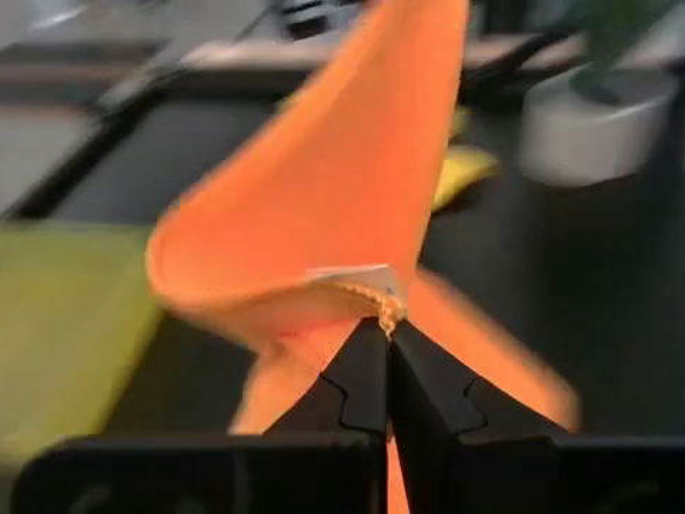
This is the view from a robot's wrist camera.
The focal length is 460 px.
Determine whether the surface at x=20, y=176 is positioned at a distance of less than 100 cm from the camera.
no
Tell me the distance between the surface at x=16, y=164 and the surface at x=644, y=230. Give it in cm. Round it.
My estimate is 268 cm.
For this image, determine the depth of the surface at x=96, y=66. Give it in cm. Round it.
Looks like 300 cm.
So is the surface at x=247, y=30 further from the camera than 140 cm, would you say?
yes
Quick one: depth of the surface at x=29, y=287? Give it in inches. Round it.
Estimated at 18 in.
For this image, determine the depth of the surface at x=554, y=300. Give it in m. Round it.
About 0.38 m.
